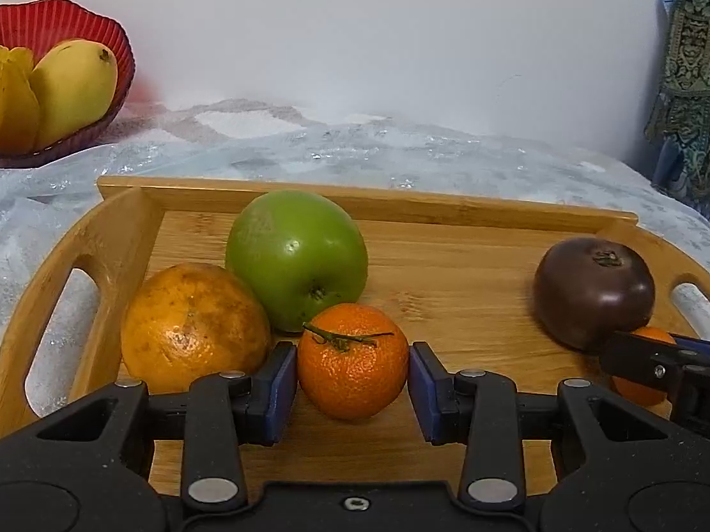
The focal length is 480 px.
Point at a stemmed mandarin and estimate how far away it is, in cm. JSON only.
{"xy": [353, 360], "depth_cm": 14.1}
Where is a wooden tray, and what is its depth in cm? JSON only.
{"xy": [485, 276], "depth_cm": 26.7}
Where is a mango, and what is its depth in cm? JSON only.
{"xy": [73, 91], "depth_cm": 31.7}
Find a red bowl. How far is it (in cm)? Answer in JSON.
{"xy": [22, 27], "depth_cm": 37.3}
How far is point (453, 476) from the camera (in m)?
0.16
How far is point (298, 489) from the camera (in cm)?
6.2
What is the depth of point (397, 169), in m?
0.40
